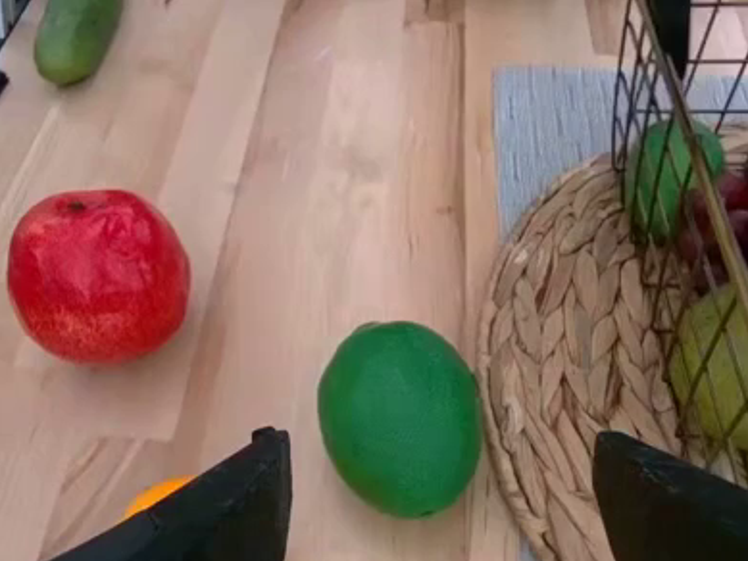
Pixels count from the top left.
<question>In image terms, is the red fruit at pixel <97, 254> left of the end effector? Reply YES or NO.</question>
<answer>YES</answer>
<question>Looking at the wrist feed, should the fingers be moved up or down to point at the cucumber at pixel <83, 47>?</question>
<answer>up</answer>
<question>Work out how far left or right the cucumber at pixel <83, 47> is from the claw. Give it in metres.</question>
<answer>left 0.220</answer>
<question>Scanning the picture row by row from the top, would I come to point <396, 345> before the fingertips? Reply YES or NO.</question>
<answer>YES</answer>
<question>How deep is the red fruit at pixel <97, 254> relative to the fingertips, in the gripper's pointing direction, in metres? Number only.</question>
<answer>0.166</answer>
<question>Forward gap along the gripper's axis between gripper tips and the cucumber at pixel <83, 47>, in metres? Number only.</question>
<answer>0.363</answer>
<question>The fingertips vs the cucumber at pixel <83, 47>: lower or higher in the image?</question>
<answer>lower</answer>
